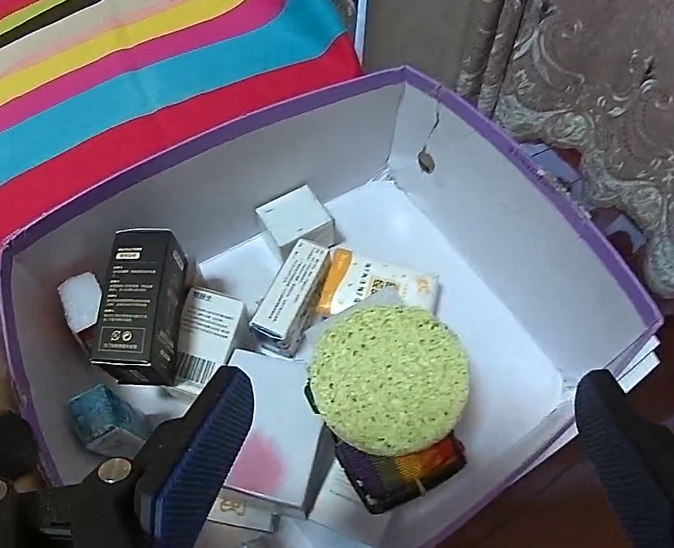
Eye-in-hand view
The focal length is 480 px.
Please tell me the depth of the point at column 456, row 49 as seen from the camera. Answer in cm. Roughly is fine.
100cm.
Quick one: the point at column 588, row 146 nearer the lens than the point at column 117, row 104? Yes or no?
No.
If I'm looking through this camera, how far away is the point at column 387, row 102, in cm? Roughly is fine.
33cm.
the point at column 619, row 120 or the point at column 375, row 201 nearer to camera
The point at column 375, row 201.
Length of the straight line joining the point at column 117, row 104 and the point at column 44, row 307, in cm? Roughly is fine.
15cm.
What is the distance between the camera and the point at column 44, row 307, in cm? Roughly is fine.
27cm.
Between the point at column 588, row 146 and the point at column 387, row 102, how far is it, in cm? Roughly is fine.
80cm.
